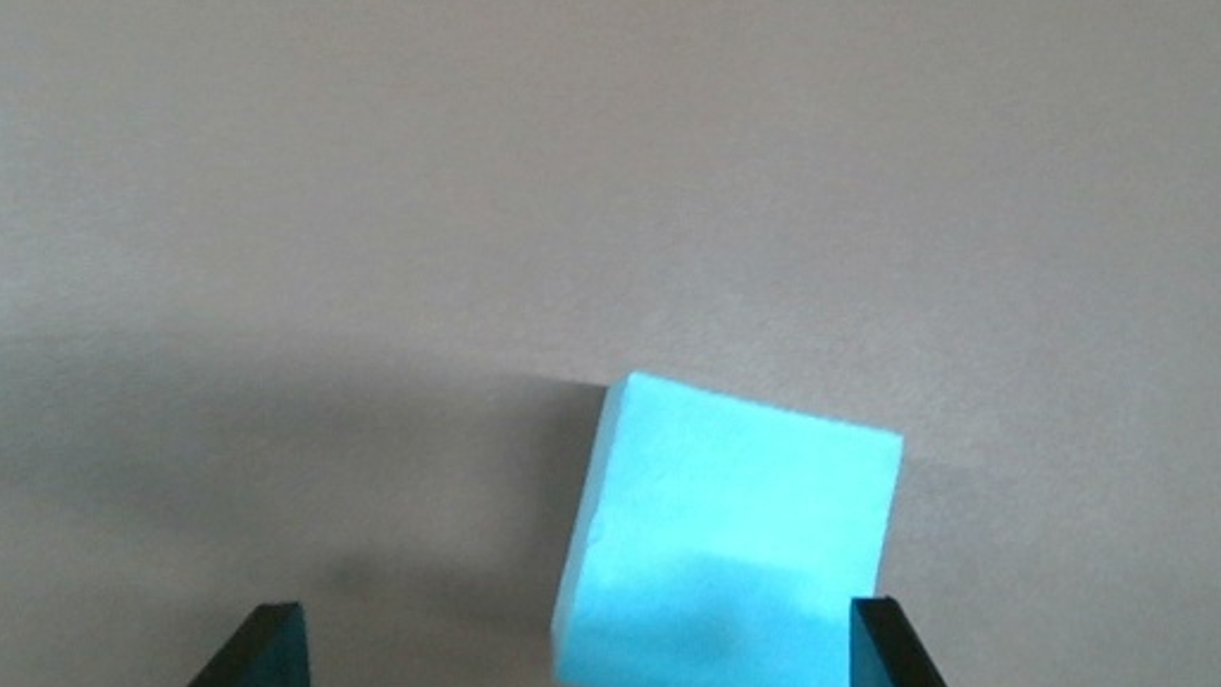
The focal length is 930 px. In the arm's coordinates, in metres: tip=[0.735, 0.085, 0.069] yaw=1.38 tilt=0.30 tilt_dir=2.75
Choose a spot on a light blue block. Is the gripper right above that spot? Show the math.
Light blue block: pixel (726, 554)
Going straight down, the gripper lands at: (581, 598)
Error right in the image ≈ 0.028 m
Error up in the image ≈ 0.007 m
Image right, in the arm's axes = (cos(yaw), sin(yaw)) = (cos(1.38), sin(1.38)) = (0.190, 0.982)
Image up, in the arm's axes = (-sin(yaw), cos(yaw)) = (-0.982, 0.190)
Move = error right × image right + error up × image up = 0.028 × (0.190, 0.982) + 0.007 × (-0.982, 0.190) = (-0.002, 0.029) m
New position = tip + move = (0.735, 0.085) + (-0.002, 0.029) = (0.733, 0.114) m
Distance to move = √((-0.002)² + 0.029²) = 0.029 m
Lined up (within 0.02 m)? 0.029 ≥ 0.02, so no
